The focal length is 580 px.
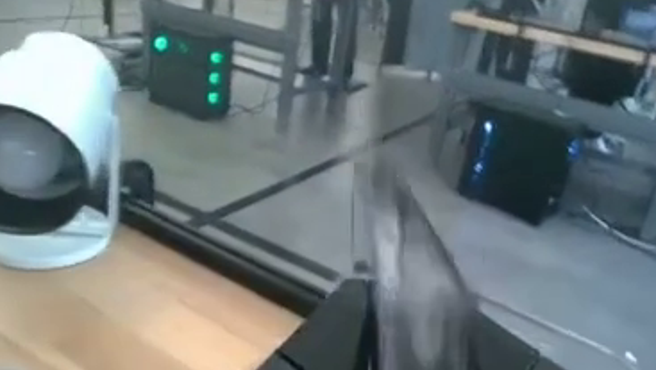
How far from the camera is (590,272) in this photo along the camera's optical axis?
2.544 m

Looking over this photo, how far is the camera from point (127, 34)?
433.9 cm

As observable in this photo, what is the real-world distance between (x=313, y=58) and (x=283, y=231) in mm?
1749

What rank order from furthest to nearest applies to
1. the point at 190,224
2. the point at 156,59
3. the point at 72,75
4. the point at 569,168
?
the point at 156,59
the point at 569,168
the point at 190,224
the point at 72,75

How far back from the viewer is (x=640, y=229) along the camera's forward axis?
9.837 ft

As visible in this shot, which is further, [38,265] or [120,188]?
[120,188]

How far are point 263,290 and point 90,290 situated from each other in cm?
13.8

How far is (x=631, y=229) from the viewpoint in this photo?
9.822 ft

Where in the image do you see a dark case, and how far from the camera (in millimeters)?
(410,360), 77 millimeters

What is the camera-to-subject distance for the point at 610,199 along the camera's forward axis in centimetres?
312.1

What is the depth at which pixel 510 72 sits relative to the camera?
329.7 centimetres

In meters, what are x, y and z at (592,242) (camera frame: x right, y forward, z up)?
(1.313, 2.830, -0.285)

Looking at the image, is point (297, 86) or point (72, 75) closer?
point (72, 75)

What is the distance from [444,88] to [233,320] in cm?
310.7

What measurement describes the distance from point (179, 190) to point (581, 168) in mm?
2123

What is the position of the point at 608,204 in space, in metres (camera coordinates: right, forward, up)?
(1.530, 3.114, -0.109)

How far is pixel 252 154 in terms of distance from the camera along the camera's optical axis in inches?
127.70

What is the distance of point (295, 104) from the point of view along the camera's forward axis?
4125 millimetres
